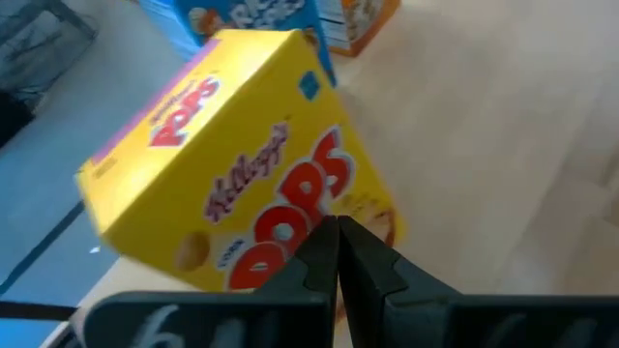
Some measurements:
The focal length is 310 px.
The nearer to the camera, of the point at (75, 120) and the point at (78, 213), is the point at (78, 213).
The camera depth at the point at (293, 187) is 9.5 centimeters.
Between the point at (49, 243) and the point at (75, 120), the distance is 79.7 centimeters.
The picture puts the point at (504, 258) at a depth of 15.7 centimeters.
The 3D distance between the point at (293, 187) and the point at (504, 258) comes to 12.6 centimeters.
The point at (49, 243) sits 151.4 centimeters from the camera.
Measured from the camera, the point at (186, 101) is 8.4 centimeters away.
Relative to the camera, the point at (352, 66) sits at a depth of 24.1 centimeters.
